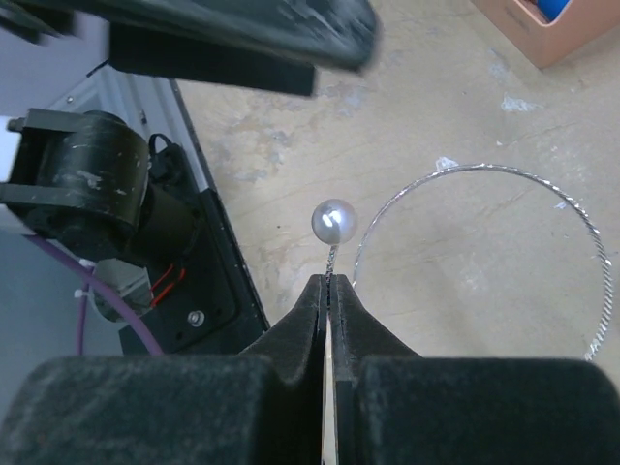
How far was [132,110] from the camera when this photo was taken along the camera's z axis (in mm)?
489

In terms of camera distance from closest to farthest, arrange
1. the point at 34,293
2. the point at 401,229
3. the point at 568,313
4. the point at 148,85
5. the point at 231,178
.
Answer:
the point at 568,313 < the point at 401,229 < the point at 231,178 < the point at 34,293 < the point at 148,85

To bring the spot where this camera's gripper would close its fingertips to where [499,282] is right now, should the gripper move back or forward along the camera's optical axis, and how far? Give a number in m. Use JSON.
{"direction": "forward", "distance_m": 0.124}

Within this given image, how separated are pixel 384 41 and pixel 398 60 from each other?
0.096 ft

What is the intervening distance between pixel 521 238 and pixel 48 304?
440 mm

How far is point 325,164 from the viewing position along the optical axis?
362 mm

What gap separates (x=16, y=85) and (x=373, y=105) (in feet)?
1.436

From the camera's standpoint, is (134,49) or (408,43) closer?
(134,49)

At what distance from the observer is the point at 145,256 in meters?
0.341

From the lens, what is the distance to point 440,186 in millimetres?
314

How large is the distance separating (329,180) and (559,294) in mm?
191

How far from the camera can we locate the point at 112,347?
38.0cm

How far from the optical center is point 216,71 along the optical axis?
15.9 cm

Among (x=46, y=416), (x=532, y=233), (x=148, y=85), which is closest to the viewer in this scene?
(x=46, y=416)

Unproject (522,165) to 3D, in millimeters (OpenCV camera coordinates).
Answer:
(153, -48, 293)

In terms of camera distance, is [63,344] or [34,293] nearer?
[63,344]

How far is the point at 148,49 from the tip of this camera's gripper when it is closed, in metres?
0.105

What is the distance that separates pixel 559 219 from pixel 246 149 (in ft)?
0.895

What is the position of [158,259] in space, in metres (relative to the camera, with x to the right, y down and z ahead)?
(-0.124, 0.022, 0.352)

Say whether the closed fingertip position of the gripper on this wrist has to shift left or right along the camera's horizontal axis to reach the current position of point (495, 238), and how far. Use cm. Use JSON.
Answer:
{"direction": "right", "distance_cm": 12.2}

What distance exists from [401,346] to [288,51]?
0.069 meters

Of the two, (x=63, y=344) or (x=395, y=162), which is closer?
(x=395, y=162)

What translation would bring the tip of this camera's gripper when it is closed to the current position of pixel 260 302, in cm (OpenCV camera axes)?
(-4.7, 4.0, 19.6)

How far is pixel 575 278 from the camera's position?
0.837 ft

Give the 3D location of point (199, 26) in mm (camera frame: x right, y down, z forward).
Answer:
(-23, -42, 88)

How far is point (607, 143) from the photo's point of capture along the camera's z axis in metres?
0.274

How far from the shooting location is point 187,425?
31mm
